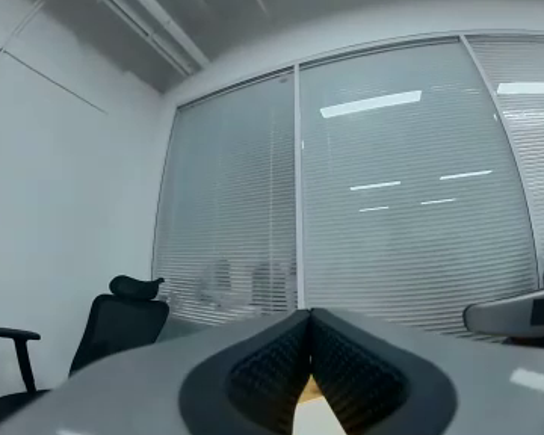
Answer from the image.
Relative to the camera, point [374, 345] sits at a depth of 7 cm.
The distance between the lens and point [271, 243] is 119 cm.
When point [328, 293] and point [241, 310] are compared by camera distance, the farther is point [241, 310].
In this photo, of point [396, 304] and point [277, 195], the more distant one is point [277, 195].
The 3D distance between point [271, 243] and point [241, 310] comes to 40 cm.
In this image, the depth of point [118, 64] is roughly 155 cm.
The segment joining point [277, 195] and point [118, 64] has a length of 180 cm.
